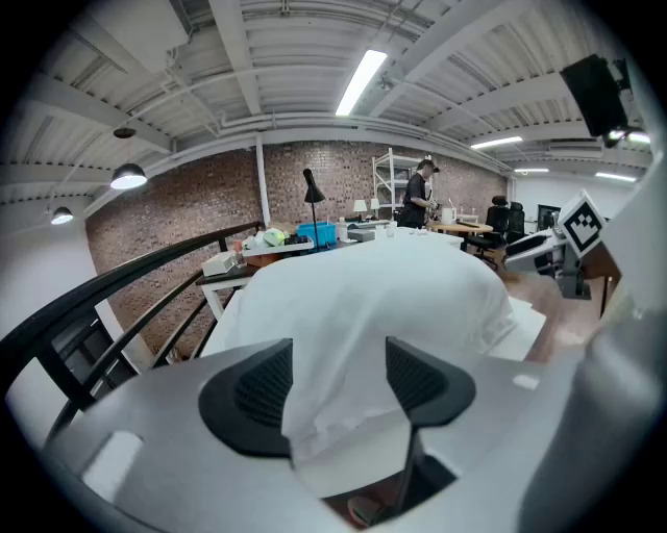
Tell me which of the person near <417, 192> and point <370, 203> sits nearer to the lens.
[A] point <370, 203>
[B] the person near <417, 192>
[B]
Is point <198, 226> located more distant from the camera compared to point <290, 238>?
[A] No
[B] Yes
[B]
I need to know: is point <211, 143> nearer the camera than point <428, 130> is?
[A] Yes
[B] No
[A]
